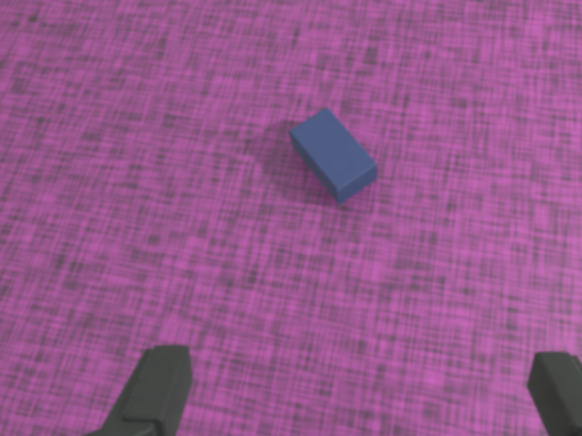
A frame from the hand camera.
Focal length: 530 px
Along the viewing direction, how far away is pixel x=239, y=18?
430 millimetres
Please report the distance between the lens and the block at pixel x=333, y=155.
345 millimetres
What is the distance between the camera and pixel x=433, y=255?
336 millimetres
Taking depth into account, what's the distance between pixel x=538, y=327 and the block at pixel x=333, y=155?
165 millimetres
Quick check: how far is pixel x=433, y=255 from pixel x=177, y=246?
169 millimetres
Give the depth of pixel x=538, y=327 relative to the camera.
311 millimetres
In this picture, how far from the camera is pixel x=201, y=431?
317 millimetres
